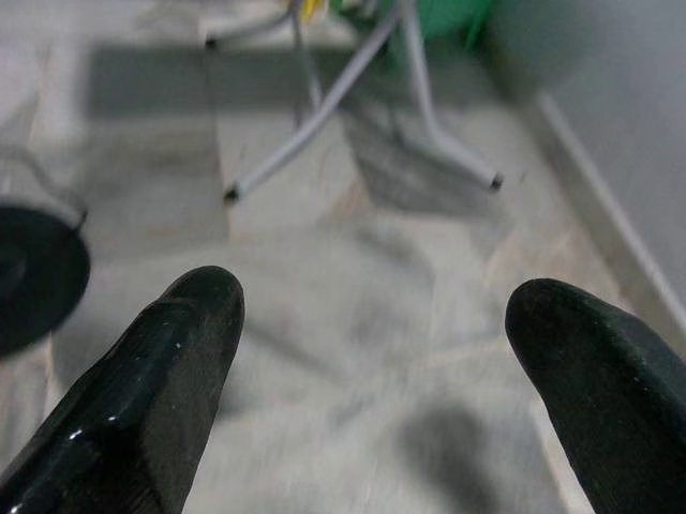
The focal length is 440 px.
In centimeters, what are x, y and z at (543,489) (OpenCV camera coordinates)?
(30.6, 37.9, 69.8)

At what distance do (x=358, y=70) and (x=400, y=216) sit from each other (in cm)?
29.9

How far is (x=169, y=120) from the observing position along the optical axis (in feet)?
3.03

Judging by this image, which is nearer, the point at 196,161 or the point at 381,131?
the point at 196,161

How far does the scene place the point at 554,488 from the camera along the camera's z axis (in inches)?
27.61

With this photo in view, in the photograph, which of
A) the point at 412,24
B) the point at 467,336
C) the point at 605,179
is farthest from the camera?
the point at 605,179

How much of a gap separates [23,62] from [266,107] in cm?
52.7

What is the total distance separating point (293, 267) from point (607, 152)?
0.71 metres

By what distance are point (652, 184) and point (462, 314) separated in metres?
0.45

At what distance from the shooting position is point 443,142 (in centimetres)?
90.4

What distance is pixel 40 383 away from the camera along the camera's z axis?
0.65 meters

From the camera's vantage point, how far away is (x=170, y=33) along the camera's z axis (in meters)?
1.05

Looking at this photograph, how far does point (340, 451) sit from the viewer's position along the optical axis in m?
0.67

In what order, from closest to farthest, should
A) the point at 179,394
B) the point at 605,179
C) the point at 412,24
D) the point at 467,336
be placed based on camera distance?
the point at 179,394, the point at 412,24, the point at 467,336, the point at 605,179

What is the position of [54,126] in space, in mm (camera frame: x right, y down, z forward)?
(-607, -259, 871)

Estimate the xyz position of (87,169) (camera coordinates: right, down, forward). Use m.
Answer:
(-0.520, -0.167, 0.843)

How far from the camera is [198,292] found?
0.08 meters

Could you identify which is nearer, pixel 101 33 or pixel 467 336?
pixel 467 336

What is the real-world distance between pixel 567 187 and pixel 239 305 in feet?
3.54

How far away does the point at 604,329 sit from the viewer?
7.1cm

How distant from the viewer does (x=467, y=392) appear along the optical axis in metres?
0.76

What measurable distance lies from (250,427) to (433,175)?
25.23 inches

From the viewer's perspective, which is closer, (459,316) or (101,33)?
(459,316)
